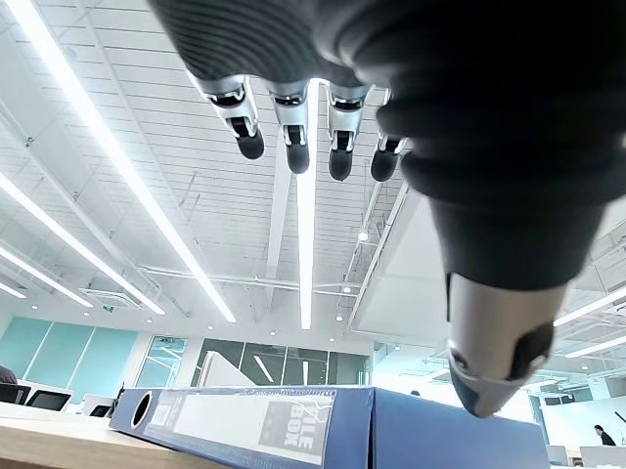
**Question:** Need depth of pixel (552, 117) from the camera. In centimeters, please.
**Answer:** 4.8

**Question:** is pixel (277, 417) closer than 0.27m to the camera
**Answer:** Yep

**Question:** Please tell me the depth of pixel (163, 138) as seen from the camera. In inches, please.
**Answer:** 92.8

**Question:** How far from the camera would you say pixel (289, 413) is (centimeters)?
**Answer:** 12.7

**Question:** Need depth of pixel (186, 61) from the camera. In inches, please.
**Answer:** 3.3

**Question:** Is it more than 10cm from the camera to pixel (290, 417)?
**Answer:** Yep

